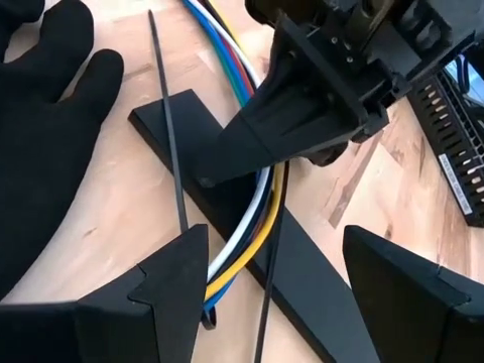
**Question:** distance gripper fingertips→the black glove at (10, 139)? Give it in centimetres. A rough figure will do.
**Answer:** 11 cm

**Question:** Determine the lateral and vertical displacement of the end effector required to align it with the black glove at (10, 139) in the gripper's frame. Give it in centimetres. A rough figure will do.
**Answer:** 11 cm left, 3 cm up

